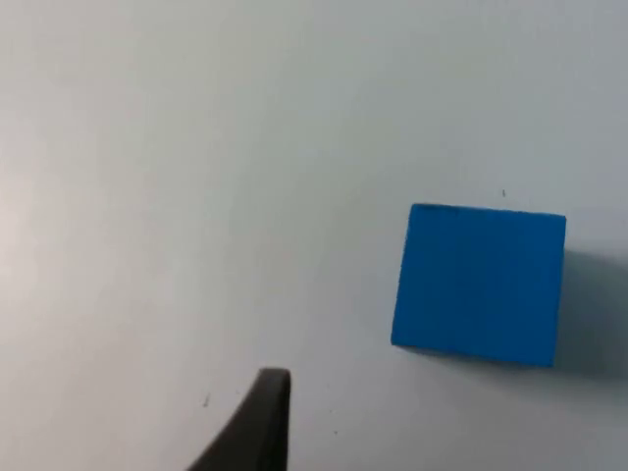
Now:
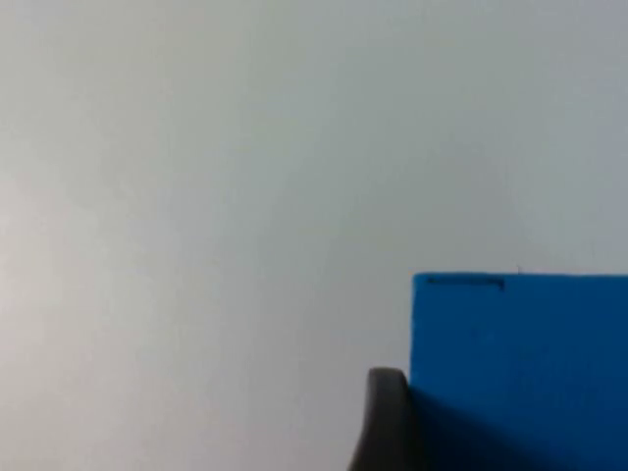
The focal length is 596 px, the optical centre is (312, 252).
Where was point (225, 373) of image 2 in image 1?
[268, 262]
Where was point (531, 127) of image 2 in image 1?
[526, 70]
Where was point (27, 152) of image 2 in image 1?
[108, 82]
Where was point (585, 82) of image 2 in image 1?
[572, 35]
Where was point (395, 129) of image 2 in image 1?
[415, 69]
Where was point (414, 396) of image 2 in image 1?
on the gripper
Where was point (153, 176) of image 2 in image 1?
[213, 104]
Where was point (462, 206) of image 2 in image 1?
[466, 133]
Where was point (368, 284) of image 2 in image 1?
[387, 194]
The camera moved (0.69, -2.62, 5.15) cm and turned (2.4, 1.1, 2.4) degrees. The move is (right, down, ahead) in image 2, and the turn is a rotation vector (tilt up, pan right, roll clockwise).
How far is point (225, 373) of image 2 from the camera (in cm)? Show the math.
Same point in image 1: (268, 262)
Lens distortion: small
Without the rotation = (268, 262) rotated by (-2.4, -1.1, -2.4) degrees = (257, 289)
Shift in y = 289 - 373 = -84 px
Pixels from centre = 289 - 252 = 37 px
Depth = (focal length × move down - pixels from centre × move ahead) / shift = (596 × (-2.62) - 37 × 5.15) / (-84) = (-1561.52 - 190.55) / (-84) = -1752.07 / (-84) = 20.9 cm
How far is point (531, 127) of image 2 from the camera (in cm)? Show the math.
Same point in image 1: (526, 70)
Lens distortion: small
Without the rotation = (526, 70) rotated by (-2.4, -1.1, -2.4) degrees = (504, 90)
Shift in y = 90 - 127 = -37 px
Pixels from centre = 90 - 252 = -162 px
Depth = (focal length × move down - pixels from centre × move ahead) / shift = (596 × (-2.62) - (-162) × 5.15) / (-37) = (-1561.52 - (-834.3)) / (-37) = -727.22 / (-37) = 19.7 cm
